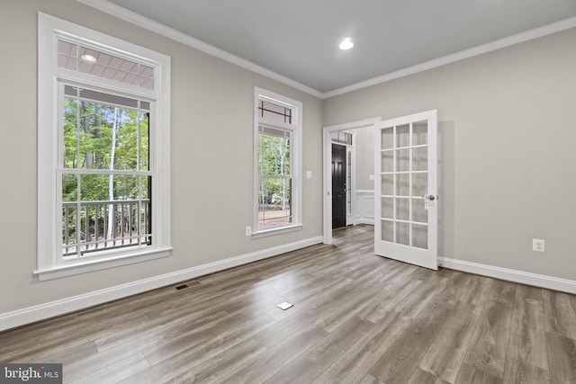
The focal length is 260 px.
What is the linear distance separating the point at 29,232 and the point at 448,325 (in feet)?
11.5

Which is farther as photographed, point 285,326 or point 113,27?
point 113,27

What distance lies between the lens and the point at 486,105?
10.5 ft

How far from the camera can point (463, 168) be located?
3.36 m

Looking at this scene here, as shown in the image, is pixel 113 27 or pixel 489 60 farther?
pixel 489 60

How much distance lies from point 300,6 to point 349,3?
470 mm

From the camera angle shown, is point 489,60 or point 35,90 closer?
point 35,90

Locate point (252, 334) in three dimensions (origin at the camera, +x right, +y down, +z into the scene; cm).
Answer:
(-27, 108, 196)

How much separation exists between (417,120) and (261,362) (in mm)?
3434

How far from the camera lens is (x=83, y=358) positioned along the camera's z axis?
169 centimetres

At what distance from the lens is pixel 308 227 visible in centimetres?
469

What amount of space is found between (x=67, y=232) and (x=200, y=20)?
8.19 feet

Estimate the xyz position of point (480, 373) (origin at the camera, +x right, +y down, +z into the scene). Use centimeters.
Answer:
(115, 109, 155)

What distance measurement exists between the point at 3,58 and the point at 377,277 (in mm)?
4086

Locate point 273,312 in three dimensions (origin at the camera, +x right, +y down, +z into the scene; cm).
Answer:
(-13, 107, 229)

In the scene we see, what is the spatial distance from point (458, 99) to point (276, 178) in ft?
9.06

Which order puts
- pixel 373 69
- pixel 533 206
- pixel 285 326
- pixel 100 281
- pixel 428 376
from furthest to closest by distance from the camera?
pixel 373 69
pixel 533 206
pixel 100 281
pixel 285 326
pixel 428 376

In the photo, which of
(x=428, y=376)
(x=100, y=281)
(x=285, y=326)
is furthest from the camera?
(x=100, y=281)

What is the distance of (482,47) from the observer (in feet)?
10.4

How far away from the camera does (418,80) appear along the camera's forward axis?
3754 mm

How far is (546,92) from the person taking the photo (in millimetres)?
2836

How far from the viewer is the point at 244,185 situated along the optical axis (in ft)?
12.0

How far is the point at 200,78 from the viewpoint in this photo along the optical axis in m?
3.16
